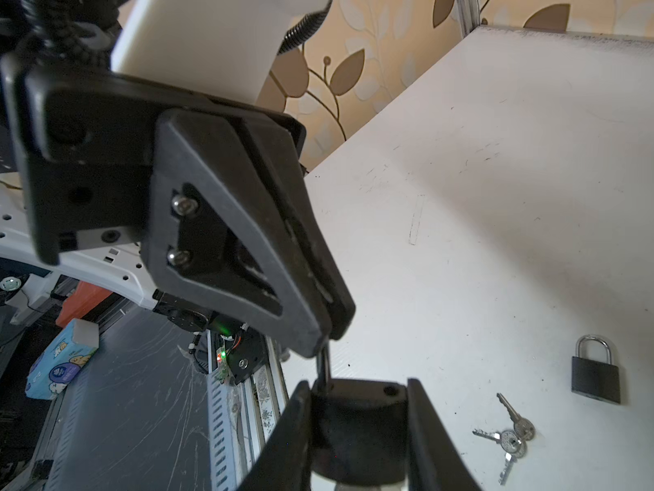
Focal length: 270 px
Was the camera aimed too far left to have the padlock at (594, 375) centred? yes
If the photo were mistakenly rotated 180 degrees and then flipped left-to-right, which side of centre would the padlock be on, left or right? right
